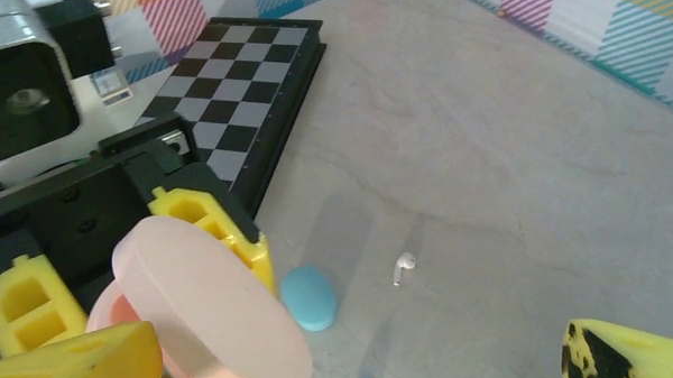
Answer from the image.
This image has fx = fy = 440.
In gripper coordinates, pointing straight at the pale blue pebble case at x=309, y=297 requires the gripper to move down.
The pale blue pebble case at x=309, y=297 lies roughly 30.7 cm from the fingertips.
